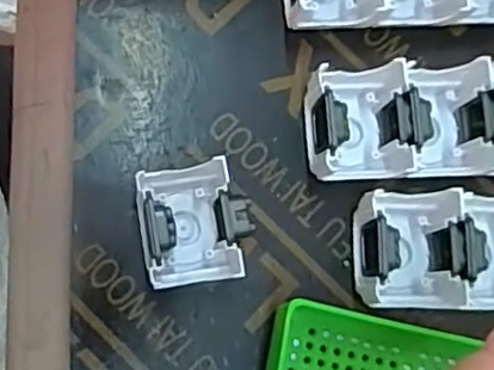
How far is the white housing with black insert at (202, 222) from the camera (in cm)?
35.4
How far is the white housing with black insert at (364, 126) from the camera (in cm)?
36.9
